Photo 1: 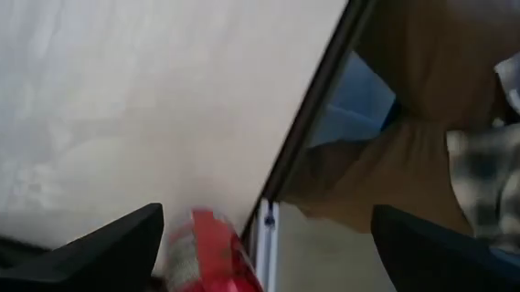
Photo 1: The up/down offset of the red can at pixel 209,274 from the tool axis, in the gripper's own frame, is 0.060m down.
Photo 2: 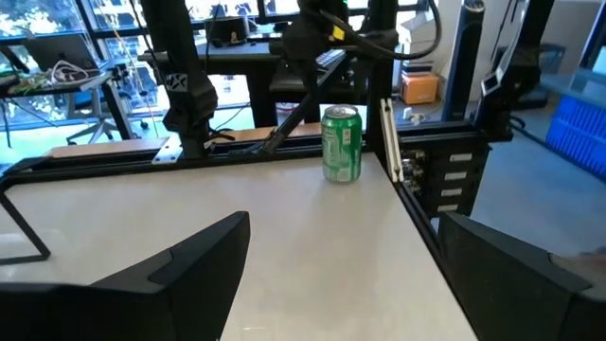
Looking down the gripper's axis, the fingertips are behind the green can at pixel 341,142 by 0.367m.
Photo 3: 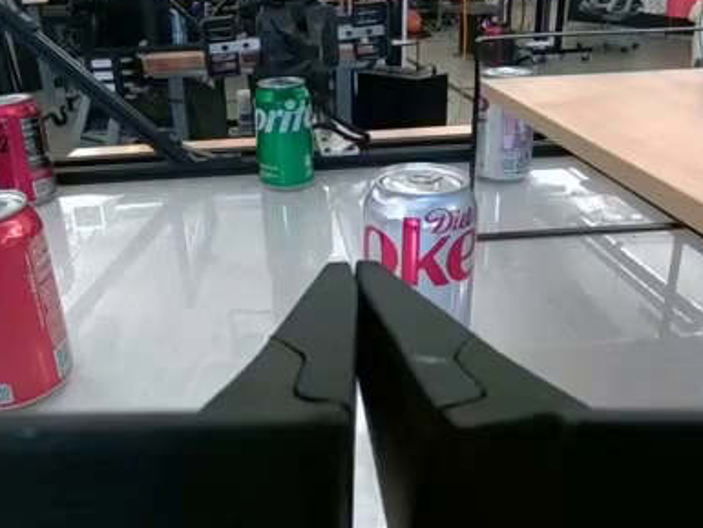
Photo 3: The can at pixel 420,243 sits 0.225m from the gripper's fingertips.
